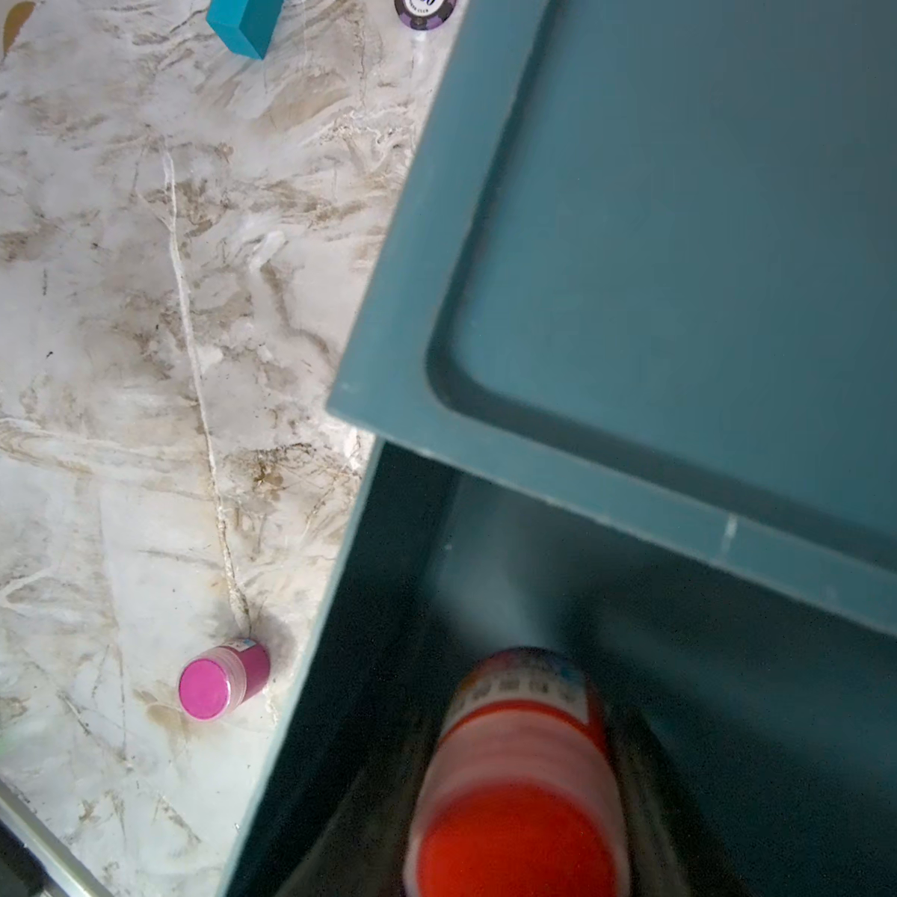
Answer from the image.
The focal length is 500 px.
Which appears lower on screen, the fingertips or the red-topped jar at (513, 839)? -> The red-topped jar at (513, 839).
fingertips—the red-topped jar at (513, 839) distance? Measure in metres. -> 0.030 m.
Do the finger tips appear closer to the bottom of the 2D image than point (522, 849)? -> No.
